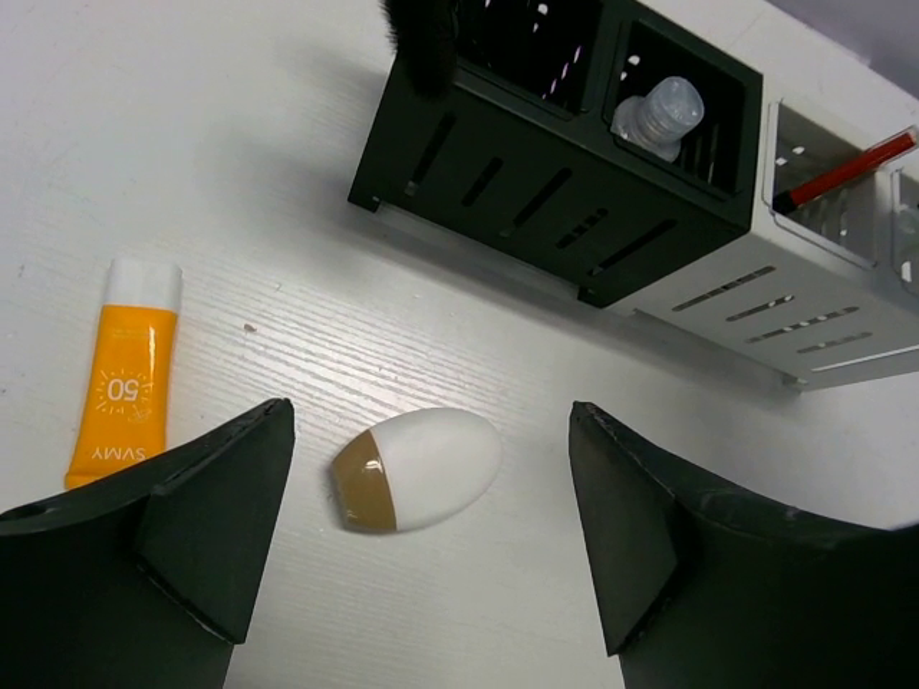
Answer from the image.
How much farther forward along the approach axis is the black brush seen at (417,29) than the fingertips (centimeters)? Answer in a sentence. Along the gripper's pointing direction, the black brush seen at (417,29) lies ahead of the fingertips by 13.8cm.
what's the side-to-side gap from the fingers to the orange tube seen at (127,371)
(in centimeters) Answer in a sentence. Compared with the fingertips, the orange tube seen at (127,371) sits off to the side by 15.4cm to the left.
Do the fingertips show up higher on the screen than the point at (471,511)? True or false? True.
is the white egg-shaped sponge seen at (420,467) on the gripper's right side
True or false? false
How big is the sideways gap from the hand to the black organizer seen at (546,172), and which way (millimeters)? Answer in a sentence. In the left-right direction, the black organizer seen at (546,172) is displaced from the claw by 52mm to the right.
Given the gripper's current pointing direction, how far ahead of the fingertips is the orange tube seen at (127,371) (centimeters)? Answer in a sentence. In the gripper's forward direction, the gap from the tips to the orange tube seen at (127,371) measures 8.4cm.
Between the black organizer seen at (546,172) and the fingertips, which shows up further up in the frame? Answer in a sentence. The black organizer seen at (546,172) is further up in the frame.
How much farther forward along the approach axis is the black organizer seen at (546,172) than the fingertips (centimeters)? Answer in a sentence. The fingertips would come level with the black organizer seen at (546,172) after a forward move of 16.1cm.
